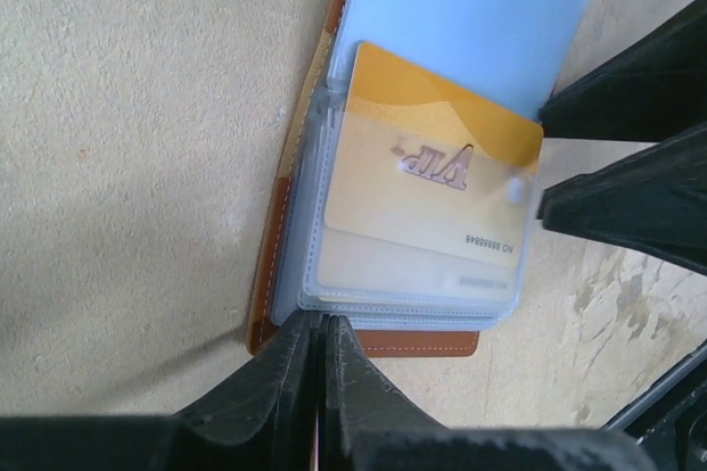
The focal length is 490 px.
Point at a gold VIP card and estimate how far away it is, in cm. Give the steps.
Pixel: (434, 166)
Edge pixels: (411, 294), (452, 83)
Span in the image = √((452 − 411)² + (294 − 83)²) = 215 px
Physical span ≈ 6.8 cm
Distance = focal length × physical span ÷ span in the image = 490 × 6.8 ÷ 215 = 15.5 cm
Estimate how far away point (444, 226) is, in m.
0.161
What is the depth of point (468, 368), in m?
0.222
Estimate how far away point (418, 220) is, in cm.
15.4
